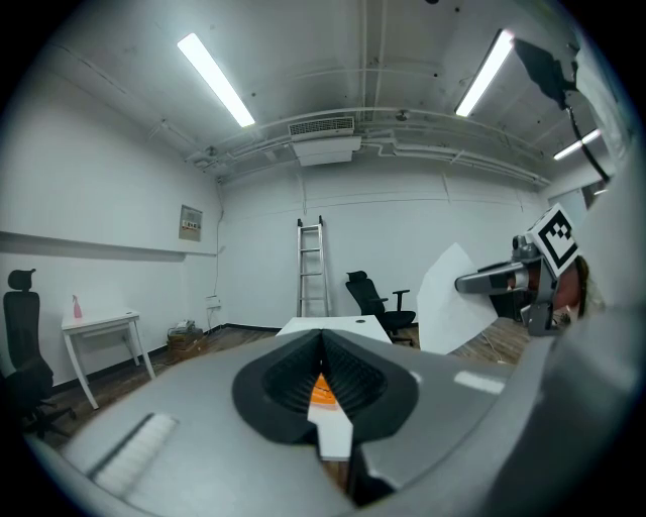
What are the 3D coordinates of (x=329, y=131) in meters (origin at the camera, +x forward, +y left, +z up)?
(1.539, -0.153, 1.550)

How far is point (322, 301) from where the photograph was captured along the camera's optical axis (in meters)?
2.168

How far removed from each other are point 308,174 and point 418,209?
5.972 ft

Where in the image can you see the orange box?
[320, 391]

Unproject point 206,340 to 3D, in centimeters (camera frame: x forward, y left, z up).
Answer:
(176.4, 160.9, -120.3)

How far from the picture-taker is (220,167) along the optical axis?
206.1cm

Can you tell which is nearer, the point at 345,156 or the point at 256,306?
the point at 345,156

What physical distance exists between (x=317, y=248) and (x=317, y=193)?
900mm

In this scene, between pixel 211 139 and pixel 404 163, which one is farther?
pixel 404 163

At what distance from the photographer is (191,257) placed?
1.901 meters

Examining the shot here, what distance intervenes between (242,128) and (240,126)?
7.8 cm

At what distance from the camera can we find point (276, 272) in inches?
89.22

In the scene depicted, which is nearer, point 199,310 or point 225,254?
point 199,310

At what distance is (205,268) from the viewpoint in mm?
2149

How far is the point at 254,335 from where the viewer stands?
2.136m

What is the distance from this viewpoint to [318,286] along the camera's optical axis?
2181 mm

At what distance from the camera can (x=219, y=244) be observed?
7.971 feet

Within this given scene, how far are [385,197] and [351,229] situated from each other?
73.4cm
